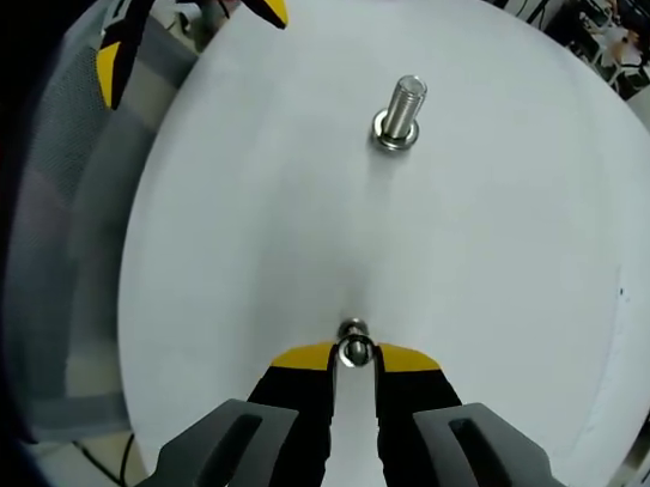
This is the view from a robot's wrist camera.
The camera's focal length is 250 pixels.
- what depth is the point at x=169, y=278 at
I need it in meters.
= 0.179
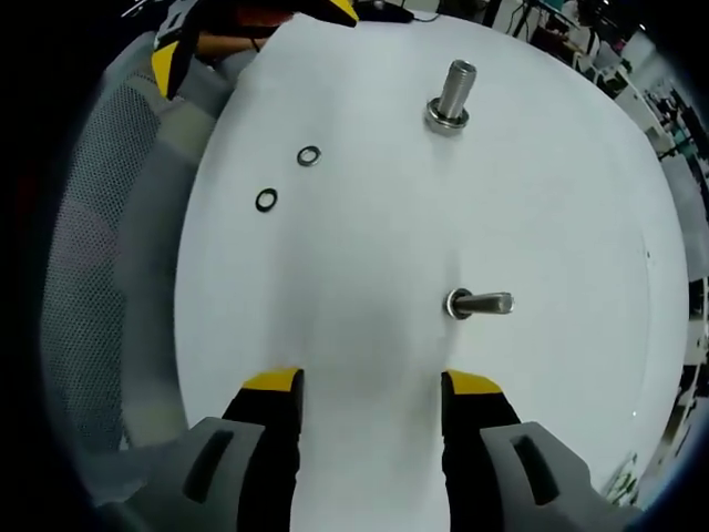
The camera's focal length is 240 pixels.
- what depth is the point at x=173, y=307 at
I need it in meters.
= 0.157
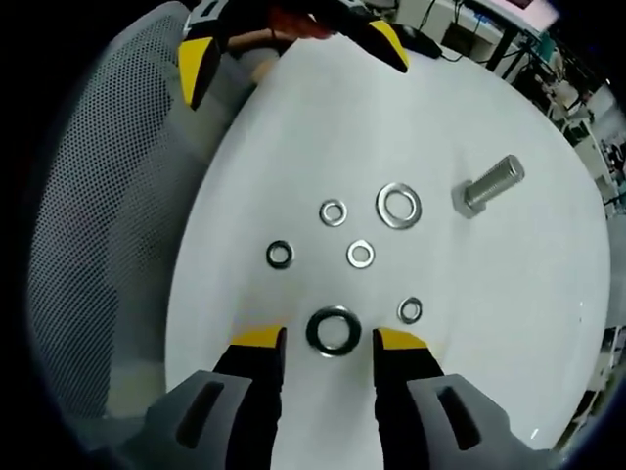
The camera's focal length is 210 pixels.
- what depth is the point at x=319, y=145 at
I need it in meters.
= 0.158
